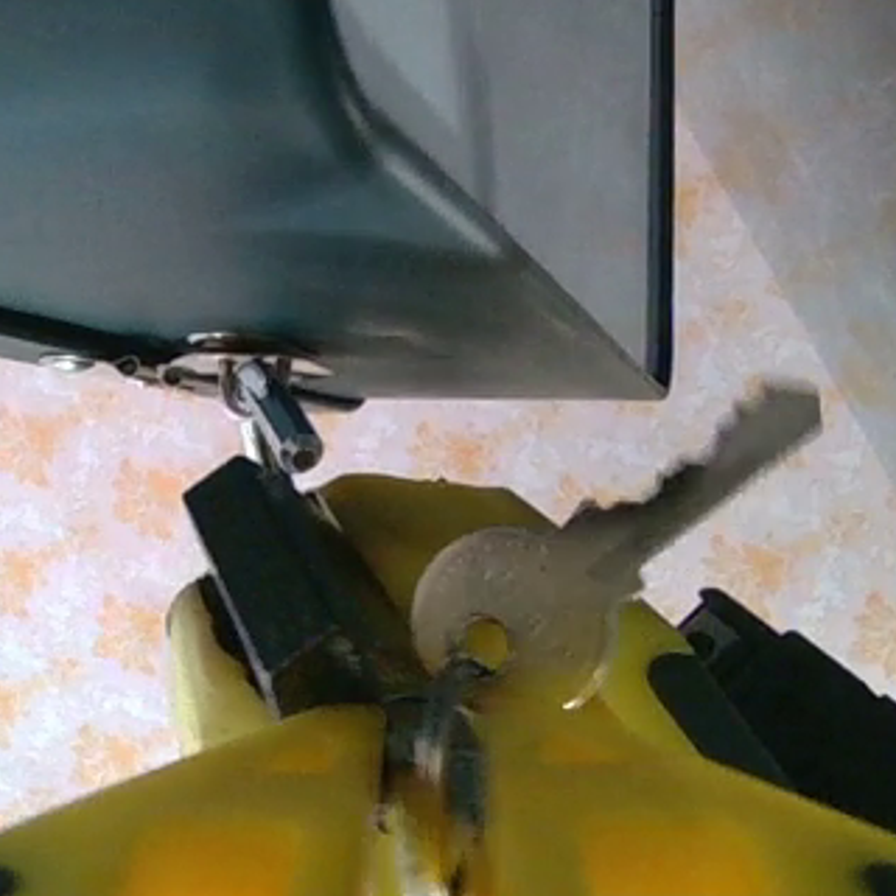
Q: One person says the padlock at (264, 569) is left of the silvery key at (530, 592) in the camera view; another says right. Which word did the mistaken person use: left or right?
[1] left
[2] right
A: [2] right
Q: Someone told to hand over the right one of the padlock at (264, 569) and the silvery key at (530, 592), as seen in this photo, gives the padlock at (264, 569). Was that wrong?
[1] yes
[2] no
A: [1] yes
